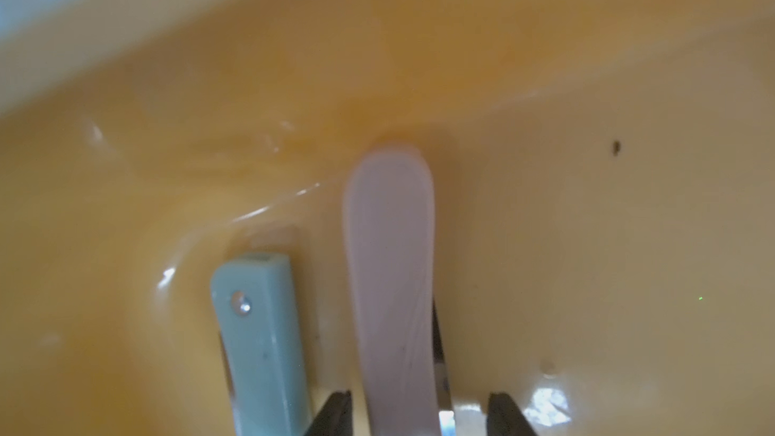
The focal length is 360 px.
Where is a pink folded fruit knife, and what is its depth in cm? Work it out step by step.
Position in the image: (390, 282)
Opposite edges: (355, 329), (432, 323)
Apparent span = sqrt((432 - 355)^2 + (329 - 323)^2) = 77 px
Real span ≈ 1.9 cm
Distance from the camera = focal length * real span / apparent span = 360 * 1.9 / 77 = 8.9 cm
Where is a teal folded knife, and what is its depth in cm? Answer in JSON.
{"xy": [262, 349], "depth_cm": 9.2}
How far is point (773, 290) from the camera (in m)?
0.086
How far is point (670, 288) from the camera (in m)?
0.088
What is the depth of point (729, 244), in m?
0.085
